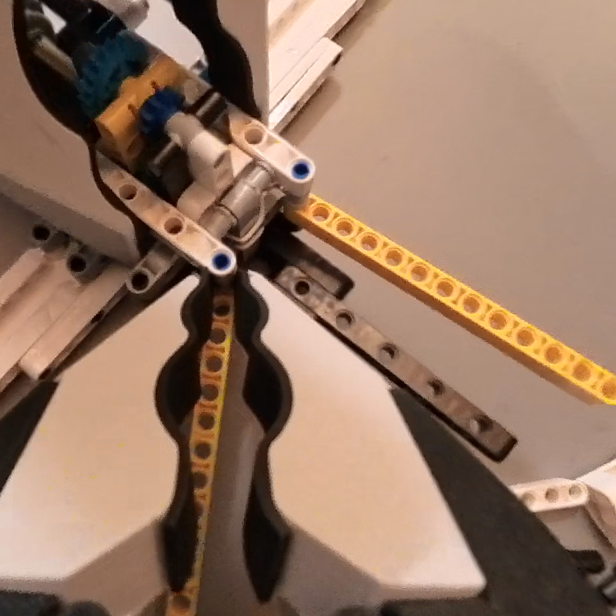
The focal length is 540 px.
Query: Is the point at (x=195, y=456) or the point at (x=19, y=68) the nearer one?
Result: The point at (x=19, y=68)
Query: For the point at (x=64, y=121) and the point at (x=437, y=295), which is farther from the camera?
Result: The point at (x=437, y=295)
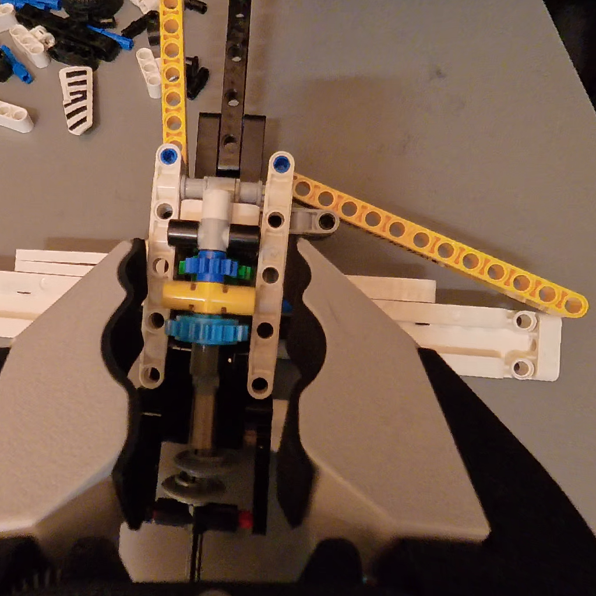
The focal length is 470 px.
Query: Is the toy-brick gear assembly at (x=211, y=286) or the black beam at (x=238, y=32) the nearer one?
Result: The toy-brick gear assembly
Query: For the point at (x=411, y=378) and the point at (x=334, y=259), which is farther from the camera?
Result: The point at (x=334, y=259)
